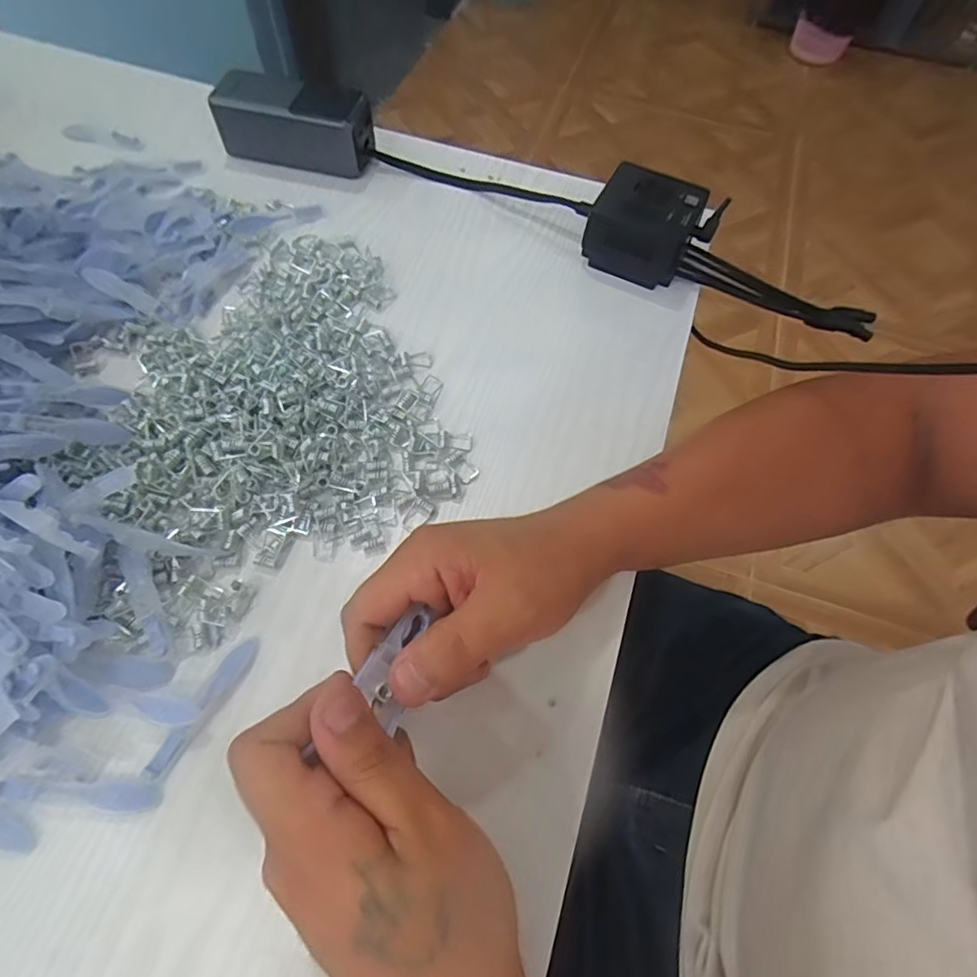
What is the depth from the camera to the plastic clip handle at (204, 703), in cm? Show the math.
Edge pixels: (256, 637), (150, 781)
Physical span across the view ≈ 9.3 cm
Apparent span = √((256 - 150)² + (781 - 637)²) = 179 px
Focal length ≈ 560 px
Depth = focal length × physical span / apparent span = 560 × 9.3 / 179 = 29.1 cm
